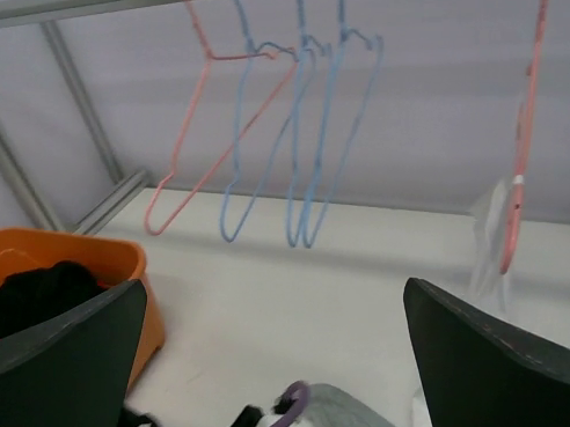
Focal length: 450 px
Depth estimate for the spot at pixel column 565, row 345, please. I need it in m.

0.612 m.

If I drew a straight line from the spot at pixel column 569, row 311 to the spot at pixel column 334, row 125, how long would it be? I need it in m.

I get 0.515 m.

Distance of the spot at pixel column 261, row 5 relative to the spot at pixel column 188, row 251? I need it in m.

Around 0.488 m, point to point.

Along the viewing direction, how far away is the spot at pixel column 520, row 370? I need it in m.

0.079 m from the camera.

